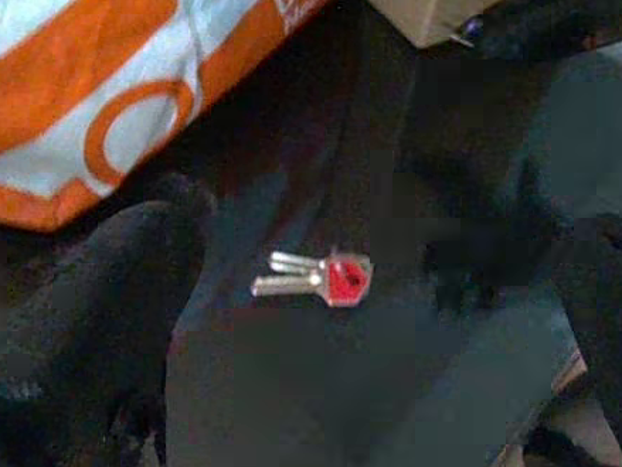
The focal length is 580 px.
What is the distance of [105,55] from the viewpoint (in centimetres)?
21.3

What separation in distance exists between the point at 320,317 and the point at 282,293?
20 mm

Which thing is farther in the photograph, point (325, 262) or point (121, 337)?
point (325, 262)

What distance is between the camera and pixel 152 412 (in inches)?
3.20

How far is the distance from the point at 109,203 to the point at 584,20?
0.237 m

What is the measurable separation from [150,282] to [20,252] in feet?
0.673

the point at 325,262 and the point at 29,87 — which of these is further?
the point at 325,262

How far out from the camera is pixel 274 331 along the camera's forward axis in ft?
0.806

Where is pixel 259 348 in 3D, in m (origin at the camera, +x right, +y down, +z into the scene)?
(-0.021, 0.047, 0.242)

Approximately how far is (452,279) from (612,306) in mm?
180

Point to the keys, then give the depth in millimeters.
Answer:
[312,275], 257 millimeters

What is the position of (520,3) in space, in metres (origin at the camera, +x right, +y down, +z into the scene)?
(0.108, -0.118, 0.285)

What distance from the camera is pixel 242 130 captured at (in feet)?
0.955

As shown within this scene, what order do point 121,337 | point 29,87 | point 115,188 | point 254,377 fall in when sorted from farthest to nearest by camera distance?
point 115,188 → point 254,377 → point 29,87 → point 121,337

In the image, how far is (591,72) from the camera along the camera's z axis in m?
0.329

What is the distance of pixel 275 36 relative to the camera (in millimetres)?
288

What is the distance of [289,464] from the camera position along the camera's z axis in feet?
0.731

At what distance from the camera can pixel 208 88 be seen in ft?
0.888
